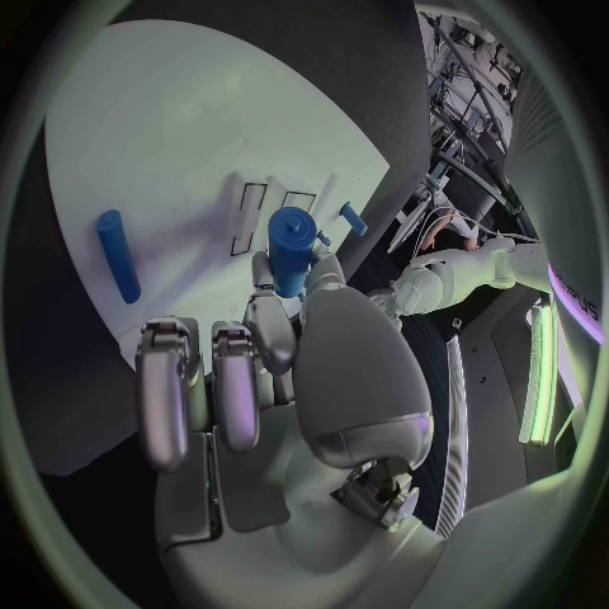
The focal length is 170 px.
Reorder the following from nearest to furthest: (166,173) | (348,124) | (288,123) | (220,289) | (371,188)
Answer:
(166,173) → (288,123) → (348,124) → (220,289) → (371,188)

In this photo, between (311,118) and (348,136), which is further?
(348,136)

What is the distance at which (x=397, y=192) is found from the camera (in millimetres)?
387

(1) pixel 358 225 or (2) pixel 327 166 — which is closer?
(2) pixel 327 166

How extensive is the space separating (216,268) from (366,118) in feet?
0.657

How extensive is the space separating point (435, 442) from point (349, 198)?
6.523ft

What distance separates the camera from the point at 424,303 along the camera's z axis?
0.330 meters

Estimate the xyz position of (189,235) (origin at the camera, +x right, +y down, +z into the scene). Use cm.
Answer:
(-7.9, -4.0, 10.4)

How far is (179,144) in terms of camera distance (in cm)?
6.1

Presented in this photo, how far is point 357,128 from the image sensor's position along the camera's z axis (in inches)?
5.39

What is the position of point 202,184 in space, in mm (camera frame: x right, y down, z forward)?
(-61, -60, 87)

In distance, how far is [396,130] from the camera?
17.9cm

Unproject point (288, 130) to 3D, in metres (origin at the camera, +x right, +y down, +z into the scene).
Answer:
(-0.008, -0.101, 0.099)

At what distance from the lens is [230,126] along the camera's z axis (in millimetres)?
74

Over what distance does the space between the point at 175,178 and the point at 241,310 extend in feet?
0.592

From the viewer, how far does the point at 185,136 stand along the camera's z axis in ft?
0.200

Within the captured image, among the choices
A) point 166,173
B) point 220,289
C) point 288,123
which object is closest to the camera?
point 166,173

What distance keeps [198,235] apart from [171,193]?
0.036 meters

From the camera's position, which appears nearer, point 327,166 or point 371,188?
point 327,166

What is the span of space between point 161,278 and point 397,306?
420 mm

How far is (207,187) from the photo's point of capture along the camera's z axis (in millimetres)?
91

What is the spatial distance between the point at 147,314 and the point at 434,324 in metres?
3.290

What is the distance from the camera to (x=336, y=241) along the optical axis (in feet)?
1.041
